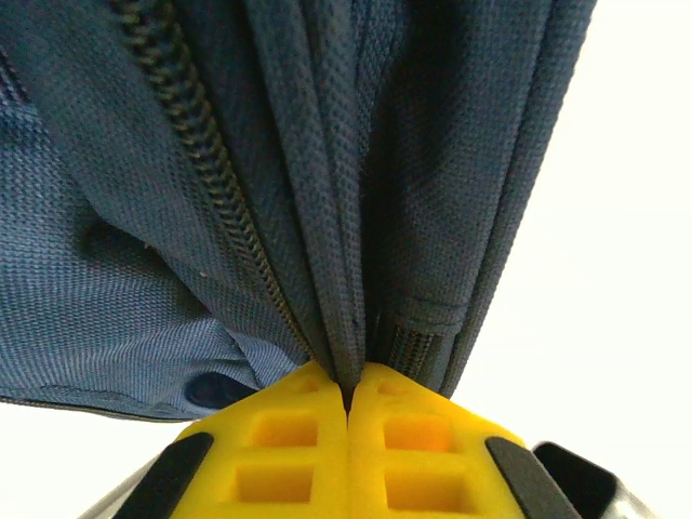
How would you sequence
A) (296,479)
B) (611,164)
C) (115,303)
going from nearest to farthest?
(296,479), (115,303), (611,164)

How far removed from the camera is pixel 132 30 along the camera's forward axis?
4.2cm

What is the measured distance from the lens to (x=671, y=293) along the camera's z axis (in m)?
0.43

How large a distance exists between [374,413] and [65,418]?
0.26 meters

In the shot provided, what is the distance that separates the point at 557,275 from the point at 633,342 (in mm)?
103

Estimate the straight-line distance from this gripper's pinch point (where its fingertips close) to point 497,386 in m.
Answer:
0.43

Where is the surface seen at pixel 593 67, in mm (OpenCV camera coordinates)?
(261, -199, 439)

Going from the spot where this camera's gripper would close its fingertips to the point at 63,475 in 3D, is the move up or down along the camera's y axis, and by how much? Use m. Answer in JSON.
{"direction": "down", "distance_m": 0.113}

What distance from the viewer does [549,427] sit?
1.509ft

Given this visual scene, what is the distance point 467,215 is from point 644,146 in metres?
0.48

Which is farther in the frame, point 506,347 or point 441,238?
point 506,347

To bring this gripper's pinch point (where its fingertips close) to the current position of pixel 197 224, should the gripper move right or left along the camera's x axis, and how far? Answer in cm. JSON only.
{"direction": "left", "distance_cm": 2.5}

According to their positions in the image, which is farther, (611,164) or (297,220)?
(611,164)

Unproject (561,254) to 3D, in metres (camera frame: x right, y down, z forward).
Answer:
(0.234, -0.003, 0.453)

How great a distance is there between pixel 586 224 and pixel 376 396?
0.45m

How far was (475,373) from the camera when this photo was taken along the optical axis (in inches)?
18.63

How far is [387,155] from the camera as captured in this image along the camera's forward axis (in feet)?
0.23

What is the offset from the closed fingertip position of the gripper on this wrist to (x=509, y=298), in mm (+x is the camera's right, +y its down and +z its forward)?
(181, 16, 369)

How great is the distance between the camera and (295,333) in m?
0.08

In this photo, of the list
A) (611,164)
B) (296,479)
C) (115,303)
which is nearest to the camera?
(296,479)

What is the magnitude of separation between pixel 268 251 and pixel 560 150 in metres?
0.47

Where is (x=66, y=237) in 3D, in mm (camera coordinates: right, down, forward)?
(-52, -4, 79)

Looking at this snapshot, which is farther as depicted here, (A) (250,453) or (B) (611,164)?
(B) (611,164)

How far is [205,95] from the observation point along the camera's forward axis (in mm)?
49

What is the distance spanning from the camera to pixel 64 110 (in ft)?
0.20

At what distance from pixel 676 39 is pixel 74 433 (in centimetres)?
62.7

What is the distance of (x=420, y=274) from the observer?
0.08 m
